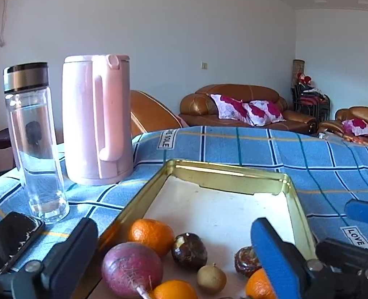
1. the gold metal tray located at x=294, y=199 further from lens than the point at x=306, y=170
No.
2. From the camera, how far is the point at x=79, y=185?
36.0 cm.
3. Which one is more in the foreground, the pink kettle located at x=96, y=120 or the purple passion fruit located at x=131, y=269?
The purple passion fruit.
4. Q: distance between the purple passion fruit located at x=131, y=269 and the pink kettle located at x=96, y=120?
24.2 cm.
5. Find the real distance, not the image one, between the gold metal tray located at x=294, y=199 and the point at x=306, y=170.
20.1 cm.
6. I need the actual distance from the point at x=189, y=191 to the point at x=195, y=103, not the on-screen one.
240.1 cm.
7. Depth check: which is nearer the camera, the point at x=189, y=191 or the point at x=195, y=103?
The point at x=189, y=191.
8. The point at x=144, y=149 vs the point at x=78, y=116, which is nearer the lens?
The point at x=78, y=116.
